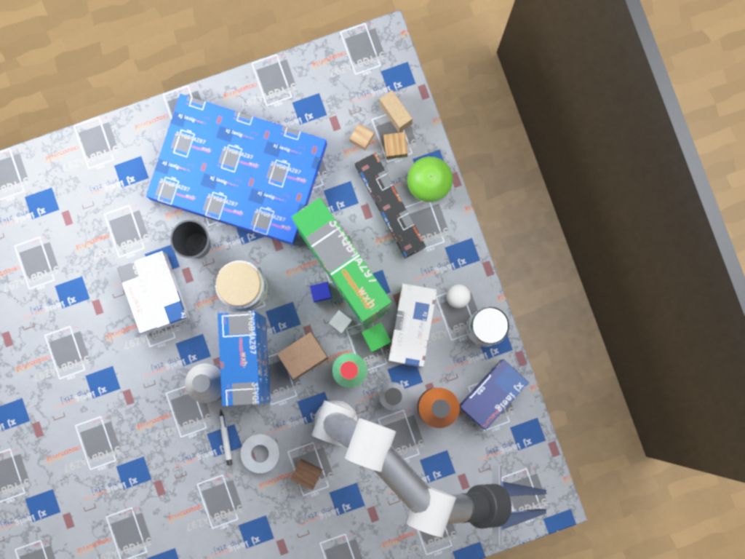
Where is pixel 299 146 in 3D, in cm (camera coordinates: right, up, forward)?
(-13.0, 23.6, 246.5)

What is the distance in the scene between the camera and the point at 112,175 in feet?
8.252

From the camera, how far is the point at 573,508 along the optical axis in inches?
97.09

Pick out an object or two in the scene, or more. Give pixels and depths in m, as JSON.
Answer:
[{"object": "bottle", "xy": [204, 383], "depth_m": 2.316}]

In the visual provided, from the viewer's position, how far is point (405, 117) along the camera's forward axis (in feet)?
8.083

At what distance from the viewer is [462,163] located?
3244mm

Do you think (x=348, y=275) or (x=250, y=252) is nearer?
(x=348, y=275)

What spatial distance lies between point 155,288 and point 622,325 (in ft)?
3.362

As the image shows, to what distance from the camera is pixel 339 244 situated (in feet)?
7.320

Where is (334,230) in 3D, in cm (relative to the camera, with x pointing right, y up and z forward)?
(-6.2, 7.9, 223.3)

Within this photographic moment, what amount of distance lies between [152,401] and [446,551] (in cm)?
58.9

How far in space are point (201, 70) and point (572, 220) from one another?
940 millimetres

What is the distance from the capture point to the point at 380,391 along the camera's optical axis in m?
2.442

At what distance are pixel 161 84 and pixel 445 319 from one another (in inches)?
44.32

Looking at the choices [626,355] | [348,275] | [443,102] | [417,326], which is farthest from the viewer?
[443,102]

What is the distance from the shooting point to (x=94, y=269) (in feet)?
8.210

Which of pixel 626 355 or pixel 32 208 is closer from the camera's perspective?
pixel 32 208

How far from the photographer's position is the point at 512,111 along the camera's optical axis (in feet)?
10.671
